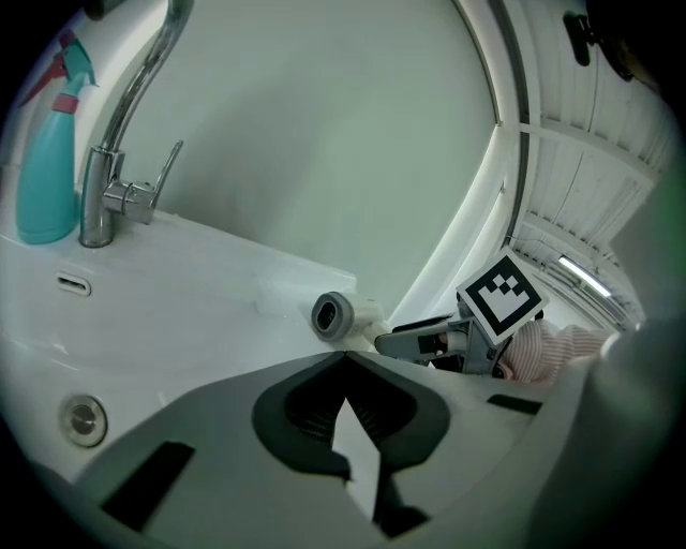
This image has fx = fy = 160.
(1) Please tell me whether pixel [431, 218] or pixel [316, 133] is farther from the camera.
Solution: pixel [431, 218]
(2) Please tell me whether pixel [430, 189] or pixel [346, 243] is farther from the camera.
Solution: pixel [430, 189]
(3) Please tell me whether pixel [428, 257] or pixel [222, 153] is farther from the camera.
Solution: pixel [428, 257]
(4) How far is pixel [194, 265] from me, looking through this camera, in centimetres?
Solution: about 18.2 centimeters
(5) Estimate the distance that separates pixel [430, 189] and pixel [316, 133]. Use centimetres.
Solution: about 61.0 centimeters
